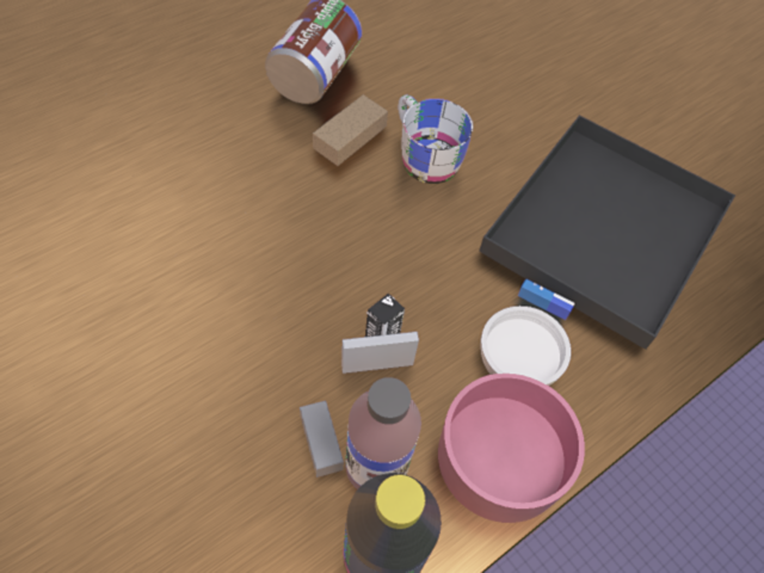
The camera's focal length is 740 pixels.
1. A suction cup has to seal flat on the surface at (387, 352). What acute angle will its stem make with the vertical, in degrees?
About 90 deg
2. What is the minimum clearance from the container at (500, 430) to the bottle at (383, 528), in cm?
About 4 centimeters
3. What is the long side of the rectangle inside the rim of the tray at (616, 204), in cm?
About 21 centimeters
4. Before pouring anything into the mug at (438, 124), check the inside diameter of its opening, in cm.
About 7 centimeters
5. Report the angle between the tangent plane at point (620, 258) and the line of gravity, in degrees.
About 90 deg
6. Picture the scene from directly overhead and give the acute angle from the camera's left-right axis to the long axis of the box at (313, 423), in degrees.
About 73 deg
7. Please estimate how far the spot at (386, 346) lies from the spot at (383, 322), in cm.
About 2 centimeters
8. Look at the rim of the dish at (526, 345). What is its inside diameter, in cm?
About 7 centimeters
